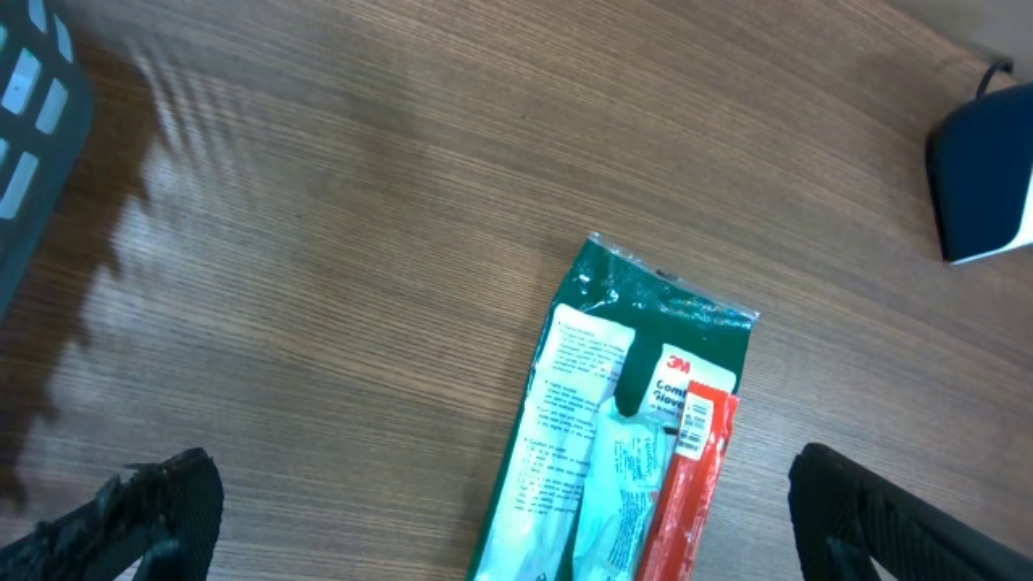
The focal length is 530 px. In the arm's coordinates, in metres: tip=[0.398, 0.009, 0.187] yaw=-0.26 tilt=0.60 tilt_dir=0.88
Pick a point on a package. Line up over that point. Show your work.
Package: at (639, 336)
Going straight down, the gripper lands at: (416, 380)
Gap right in the image: about 0.131 m
Gap up in the image: about 0.025 m
Image right, in the arm's axes = (cos(yaw), sin(yaw)) = (cos(-0.26), sin(-0.26)) = (0.966, -0.257)
Image up, in the arm's axes = (-sin(yaw), cos(yaw)) = (0.257, 0.966)
Move = gap right * image right + gap up * image up = 0.131 * (0.966, -0.257) + 0.025 * (0.257, 0.966) = (0.133, -0.010) m
Target = tip + move = (0.398, 0.009) + (0.133, -0.010) = (0.531, -0.001) m
Distance to move = sqrt(0.133^2 + (-0.010)^2) = 0.133 m
Lined up to begin with (within 0.02 m)? 0.133 >= 0.02, so no
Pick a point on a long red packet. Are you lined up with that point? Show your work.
Long red packet: at (712, 405)
Going straight down, the gripper lands at: (416, 380)
Gap right in the image: about 0.179 m
Gap up in the image: about -0.016 m
Image right, in the arm's axes = (cos(yaw), sin(yaw)) = (cos(-0.26), sin(-0.26)) = (0.966, -0.257)
Image up, in the arm's axes = (-sin(yaw), cos(yaw)) = (0.257, 0.966)
Move = gap right * image right + gap up * image up = 0.179 * (0.966, -0.257) + (-0.016) * (0.257, 0.966) = (0.169, -0.061) m
Target = tip + move = (0.398, 0.009) + (0.169, -0.061) = (0.567, -0.052) m
Distance to move = sqrt(0.169^2 + (-0.061)^2) = 0.180 m
Lined up (within 0.02 m)? 0.180 >= 0.02, so no
